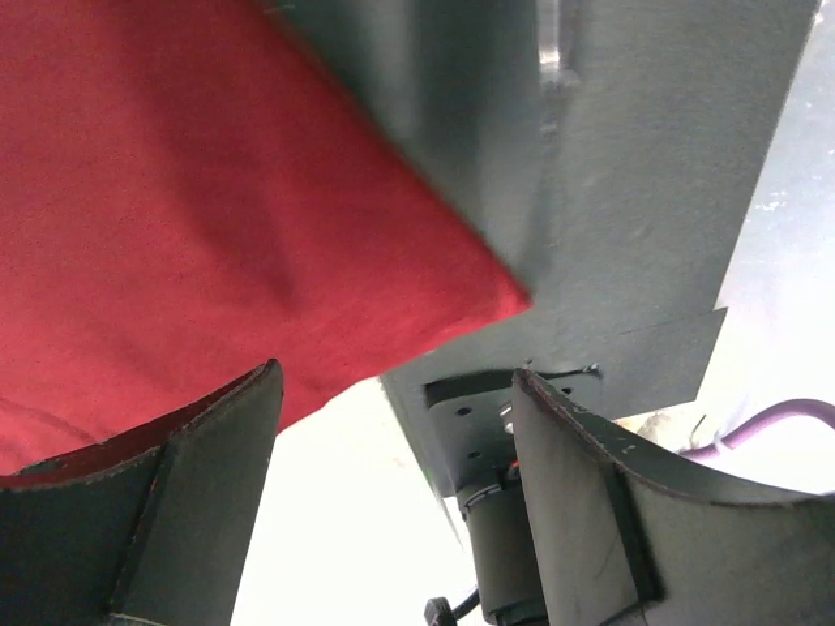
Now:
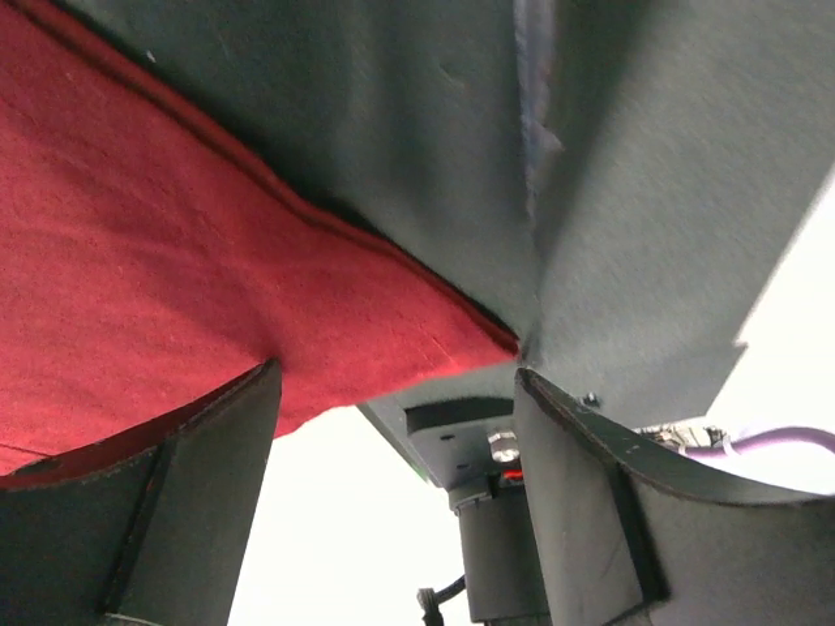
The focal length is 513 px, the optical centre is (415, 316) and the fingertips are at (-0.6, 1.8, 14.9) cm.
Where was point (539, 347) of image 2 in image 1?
[549, 304]
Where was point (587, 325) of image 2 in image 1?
[590, 279]
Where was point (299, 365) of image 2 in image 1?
[334, 324]
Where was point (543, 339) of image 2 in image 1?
[552, 295]
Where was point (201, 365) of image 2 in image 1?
[244, 323]
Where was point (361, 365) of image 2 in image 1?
[390, 323]
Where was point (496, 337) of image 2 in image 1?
[514, 287]
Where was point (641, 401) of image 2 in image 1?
[638, 374]
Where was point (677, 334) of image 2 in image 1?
[667, 293]
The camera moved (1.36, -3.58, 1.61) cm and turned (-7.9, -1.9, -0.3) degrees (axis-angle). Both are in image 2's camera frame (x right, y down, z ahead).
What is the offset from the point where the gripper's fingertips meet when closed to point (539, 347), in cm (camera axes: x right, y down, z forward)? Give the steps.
In image 1: (549, 304)
Lens distortion: small
With the camera's turn undone = (549, 304) rotated by (7.9, 1.9, 0.3) degrees = (569, 233)
Shift in y = 233 − 347 = -114 px
Pixels from centre = 233 − 316 = -83 px
Depth = (focal length × move down − pixels from centre × move ahead) ÷ shift = (513 × (-3.58) − (-83) × 1.61) ÷ (-114) = (-1836.54 − (-133.63)) ÷ (-114) = -1702.91 ÷ (-114) = 14.9 cm
Right of the camera = (x − centre x) × depth ÷ focal length = (539 − 415) × 14.9 ÷ 513 = 3.6 cm
Down from the camera = (y − centre y) × depth ÷ focal length = (347 − 316) × 14.9 ÷ 513 = 0.9 cm
From the fingertips = (right, down, depth) − fingertips = (3.6, 0.9, 14.9) − (-0.6, 1.8, 14.9) = (4.2, -0.9, 0.0) cm
Would closing now pinch that exact spot? maybe
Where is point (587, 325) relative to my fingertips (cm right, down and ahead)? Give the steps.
In image 1: (590, 279)
Lens distortion: small
With the camera's turn undone = (590, 279) rotated by (7.9, 1.9, 0.3) degrees = (613, 207)
Shift in y = 207 − 325 = -118 px
Pixels from centre = 207 − 316 = -109 px
Depth = (focal length × move down − pixels from centre × move ahead) ÷ shift = (513 × (-3.58) − (-109) × 1.61) ÷ (-118) = (-1836.54 − (-175.49)) ÷ (-118) = -1661.05 ÷ (-118) = 14.1 cm
Right of the camera = (x − centre x) × depth ÷ focal length = (587 − 415) × 14.1 ÷ 513 = 4.7 cm
Down from the camera = (y − centre y) × depth ÷ focal length = (325 − 316) × 14.1 ÷ 513 = 0.2 cm
From the fingertips = (right, down, depth) − fingertips = (4.7, 0.2, 14.1) − (-0.6, 1.8, 14.9) = (5.3, -1.6, -0.8) cm
Would closing now pinch that exact spot? no
